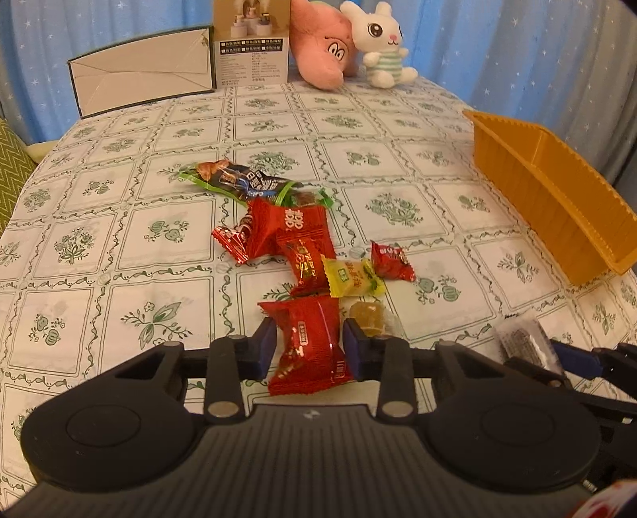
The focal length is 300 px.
Which is the closer of the two, the spot at x=318, y=136 or the spot at x=465, y=246?
the spot at x=465, y=246
How far is the spot at x=471, y=281 from the spot at x=318, y=136? Round it. Don't use digits.
twenty-four centimetres
what is distance between the spot at x=216, y=113 and the spot at x=329, y=23
Round it. Don't use digits.
twenty-eight centimetres
Which sits in front relative to the camera, the spot at x=479, y=211 or the spot at x=162, y=289?
the spot at x=162, y=289
